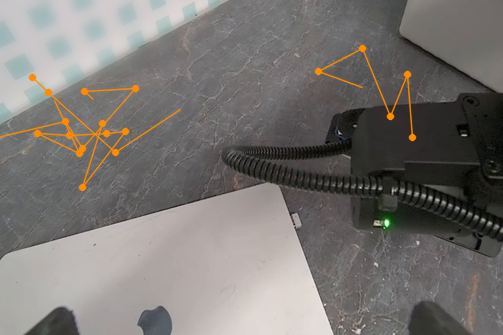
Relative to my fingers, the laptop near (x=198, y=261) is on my left.
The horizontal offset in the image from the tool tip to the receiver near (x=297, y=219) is 6.2 cm to the right.
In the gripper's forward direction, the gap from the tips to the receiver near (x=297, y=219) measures 22.9 cm.
